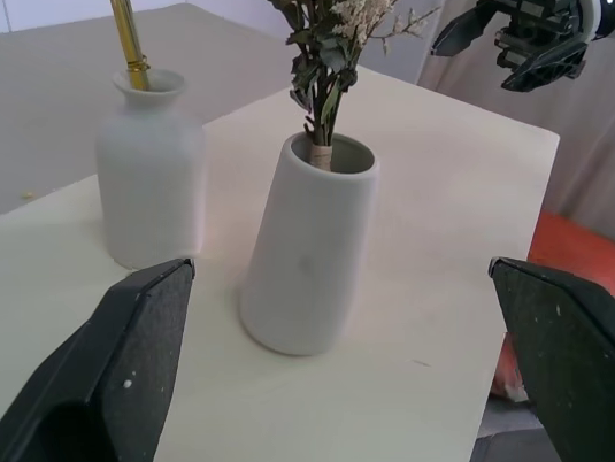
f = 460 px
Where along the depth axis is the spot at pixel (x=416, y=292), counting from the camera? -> 0.367 m.
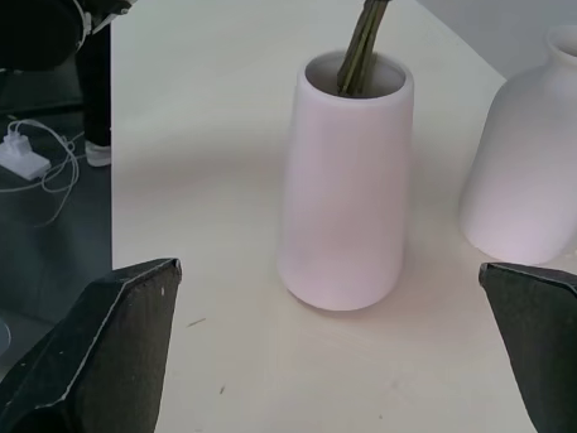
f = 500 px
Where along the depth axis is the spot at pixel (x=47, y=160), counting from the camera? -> 1.510 m.
